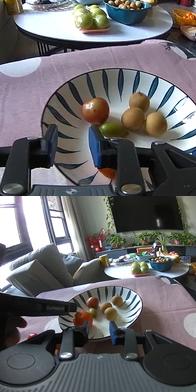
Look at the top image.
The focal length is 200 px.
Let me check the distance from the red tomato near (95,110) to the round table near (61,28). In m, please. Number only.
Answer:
0.559
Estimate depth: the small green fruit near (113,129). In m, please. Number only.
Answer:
0.200
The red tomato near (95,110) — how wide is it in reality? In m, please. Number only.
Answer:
0.031
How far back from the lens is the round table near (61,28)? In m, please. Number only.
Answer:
0.720
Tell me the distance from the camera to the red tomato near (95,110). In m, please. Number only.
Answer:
0.212
